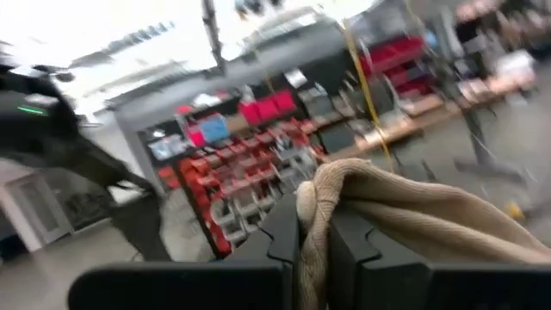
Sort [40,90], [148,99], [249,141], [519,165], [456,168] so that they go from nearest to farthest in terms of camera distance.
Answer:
[40,90], [249,141], [519,165], [456,168], [148,99]

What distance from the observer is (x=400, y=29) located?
5229 millimetres

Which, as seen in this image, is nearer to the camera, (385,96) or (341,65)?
(385,96)

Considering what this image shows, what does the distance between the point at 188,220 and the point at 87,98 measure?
3.323m

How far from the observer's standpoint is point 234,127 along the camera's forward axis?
2166mm

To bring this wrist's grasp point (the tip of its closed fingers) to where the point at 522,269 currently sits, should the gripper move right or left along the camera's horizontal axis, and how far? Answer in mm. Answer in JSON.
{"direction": "right", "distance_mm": 20}

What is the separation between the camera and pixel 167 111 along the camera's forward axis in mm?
4920

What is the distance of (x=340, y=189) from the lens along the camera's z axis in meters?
0.090

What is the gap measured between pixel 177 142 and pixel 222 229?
41.82 inches

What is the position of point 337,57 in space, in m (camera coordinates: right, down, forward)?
(1.091, -1.818, 5.066)

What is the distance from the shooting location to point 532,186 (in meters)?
2.164

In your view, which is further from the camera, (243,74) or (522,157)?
(243,74)

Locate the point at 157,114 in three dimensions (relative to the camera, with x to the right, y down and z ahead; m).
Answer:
(-2.132, -0.739, 4.903)

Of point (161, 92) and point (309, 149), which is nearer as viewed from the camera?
point (309, 149)

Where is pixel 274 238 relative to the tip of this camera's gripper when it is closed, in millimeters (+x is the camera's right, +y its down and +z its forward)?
(-11, 1, -42)

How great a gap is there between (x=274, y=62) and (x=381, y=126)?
3029mm

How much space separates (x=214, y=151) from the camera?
2229 millimetres

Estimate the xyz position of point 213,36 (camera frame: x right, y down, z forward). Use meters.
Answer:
(-0.762, -1.422, 3.276)

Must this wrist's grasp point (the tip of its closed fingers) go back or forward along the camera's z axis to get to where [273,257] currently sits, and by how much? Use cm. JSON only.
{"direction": "back", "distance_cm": 5.0}

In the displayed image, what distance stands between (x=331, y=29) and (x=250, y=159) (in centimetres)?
386.5

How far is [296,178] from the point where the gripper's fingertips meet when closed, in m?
2.145

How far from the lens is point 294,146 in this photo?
2228 mm

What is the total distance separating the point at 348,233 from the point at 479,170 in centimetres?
320.5

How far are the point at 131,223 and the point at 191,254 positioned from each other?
2630 mm

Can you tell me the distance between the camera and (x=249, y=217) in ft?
7.272

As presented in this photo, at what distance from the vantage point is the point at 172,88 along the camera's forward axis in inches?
192.04

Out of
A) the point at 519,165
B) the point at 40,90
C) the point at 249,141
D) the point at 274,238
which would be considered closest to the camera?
the point at 274,238
